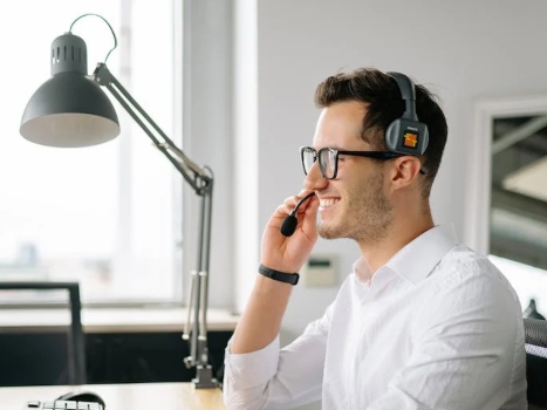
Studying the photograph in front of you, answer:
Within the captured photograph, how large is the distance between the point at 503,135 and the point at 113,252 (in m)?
1.38

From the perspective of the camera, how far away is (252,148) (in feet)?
8.05

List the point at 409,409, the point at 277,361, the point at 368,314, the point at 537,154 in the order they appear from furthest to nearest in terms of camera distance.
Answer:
the point at 537,154 → the point at 277,361 → the point at 368,314 → the point at 409,409

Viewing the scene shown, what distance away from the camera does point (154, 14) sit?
2783mm

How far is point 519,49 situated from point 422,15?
356mm

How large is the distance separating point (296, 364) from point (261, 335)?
0.38 ft

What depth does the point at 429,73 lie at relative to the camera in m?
2.54

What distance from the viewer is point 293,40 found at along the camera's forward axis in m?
2.43

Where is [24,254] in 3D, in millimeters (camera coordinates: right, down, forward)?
(-875, 175, 2654)

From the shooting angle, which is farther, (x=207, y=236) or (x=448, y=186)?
(x=448, y=186)

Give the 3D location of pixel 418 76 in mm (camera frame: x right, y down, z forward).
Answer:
(470, -416, 2525)

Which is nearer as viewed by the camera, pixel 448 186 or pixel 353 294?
pixel 353 294

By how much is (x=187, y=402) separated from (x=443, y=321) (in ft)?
2.31

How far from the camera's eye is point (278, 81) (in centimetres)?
241

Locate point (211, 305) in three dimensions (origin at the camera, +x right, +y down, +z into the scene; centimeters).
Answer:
(-22, 36, 276)

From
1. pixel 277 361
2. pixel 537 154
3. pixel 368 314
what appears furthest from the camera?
pixel 537 154

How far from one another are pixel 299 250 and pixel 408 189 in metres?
0.27

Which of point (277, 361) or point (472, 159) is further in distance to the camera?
point (472, 159)

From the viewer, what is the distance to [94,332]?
2306mm

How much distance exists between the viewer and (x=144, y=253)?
9.00ft

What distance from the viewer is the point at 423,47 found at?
253 cm

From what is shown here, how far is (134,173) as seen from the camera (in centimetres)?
273

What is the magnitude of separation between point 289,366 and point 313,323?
0.11 m
